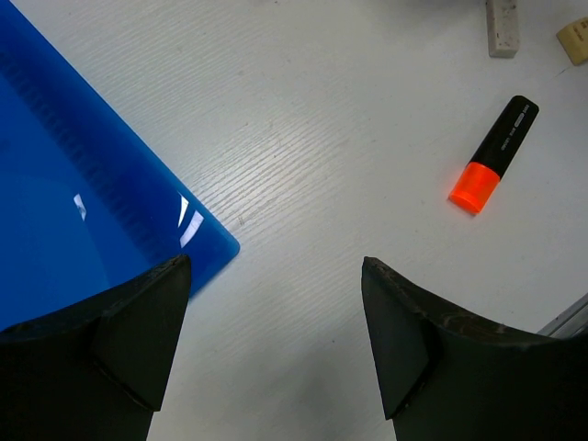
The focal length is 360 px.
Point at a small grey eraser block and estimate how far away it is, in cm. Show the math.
Position in the image: (509, 36)
Opposite edges: (488, 29), (518, 28)
Size in pixels = sqrt((518 - 488)^2 + (29 - 28)^2) = 30 px
Physical size: about 2.4 cm
Distance from the camera = focal length * physical size / size in pixels = 360 * 2.4 / 30 = 28.8 cm
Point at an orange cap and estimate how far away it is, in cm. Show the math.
Position in the image: (479, 181)
Opposite edges: (462, 208), (486, 167)
Size in pixels = sqrt((486 - 462)^2 + (208 - 167)^2) = 48 px
Physical size: about 3.6 cm
Distance from the camera = focal length * physical size / size in pixels = 360 * 3.6 / 48 = 27.0 cm
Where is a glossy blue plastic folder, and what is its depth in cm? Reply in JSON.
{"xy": [96, 211], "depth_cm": 25.8}
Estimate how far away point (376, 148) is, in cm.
29.0
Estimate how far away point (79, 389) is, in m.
0.072
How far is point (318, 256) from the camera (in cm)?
27.7
